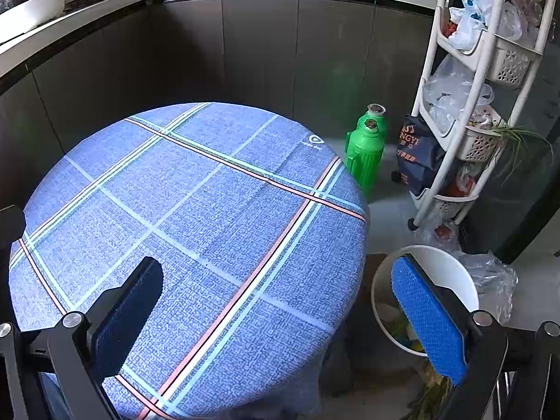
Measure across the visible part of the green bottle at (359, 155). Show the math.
Actual span ≈ 12.8 cm
Opposite edges: (346, 151), (380, 161)
Apparent span = √((380 - 346)² + (161 - 151)²) = 35 px
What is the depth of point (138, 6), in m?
0.88
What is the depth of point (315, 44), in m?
1.06
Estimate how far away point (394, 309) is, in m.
0.49
